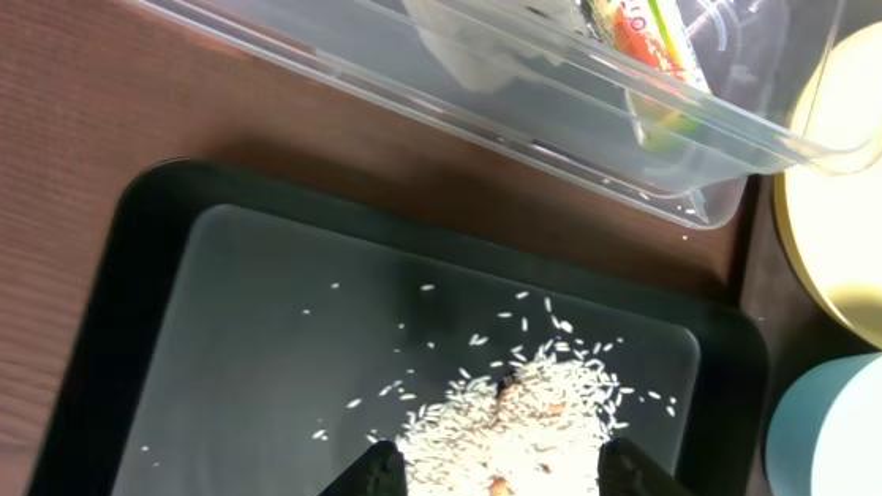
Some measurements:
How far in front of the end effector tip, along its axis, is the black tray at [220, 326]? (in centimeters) 12 cm.
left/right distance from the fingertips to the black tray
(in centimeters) Left 12 cm.
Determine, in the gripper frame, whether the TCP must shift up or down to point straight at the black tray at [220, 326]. Down.
